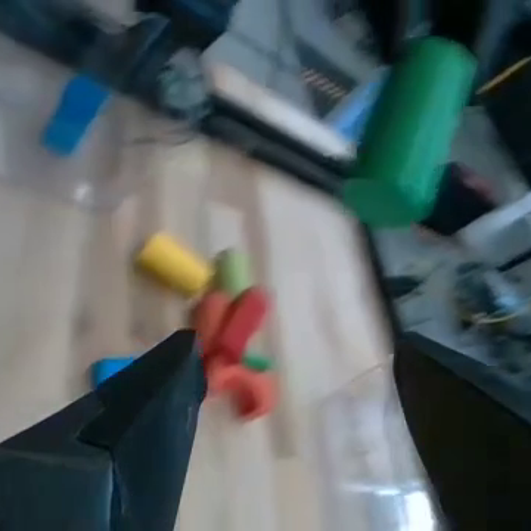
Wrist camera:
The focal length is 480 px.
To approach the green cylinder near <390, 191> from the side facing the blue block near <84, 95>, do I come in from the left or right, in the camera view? left
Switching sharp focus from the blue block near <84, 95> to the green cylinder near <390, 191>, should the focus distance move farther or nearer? nearer
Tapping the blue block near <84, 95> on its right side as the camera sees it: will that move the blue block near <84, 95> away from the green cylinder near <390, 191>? yes
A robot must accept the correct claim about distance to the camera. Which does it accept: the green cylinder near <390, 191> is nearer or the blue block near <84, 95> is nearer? the green cylinder is nearer
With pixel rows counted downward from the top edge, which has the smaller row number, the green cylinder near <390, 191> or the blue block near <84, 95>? the blue block
